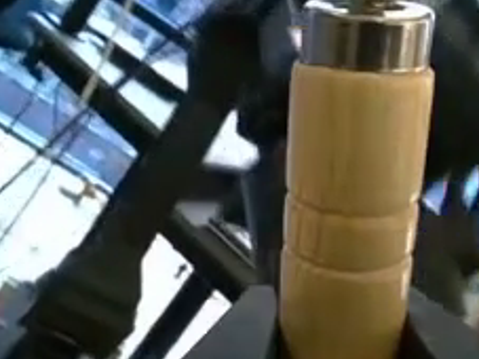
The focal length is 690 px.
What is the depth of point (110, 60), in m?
1.319
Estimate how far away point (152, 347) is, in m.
1.775
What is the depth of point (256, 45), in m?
0.543
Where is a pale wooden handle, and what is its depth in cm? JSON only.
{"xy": [357, 112], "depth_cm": 8.3}
